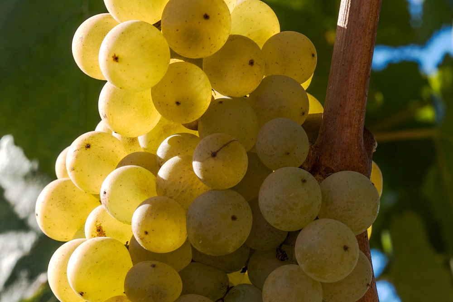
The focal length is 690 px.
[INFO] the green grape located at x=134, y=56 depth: 15 centimetres
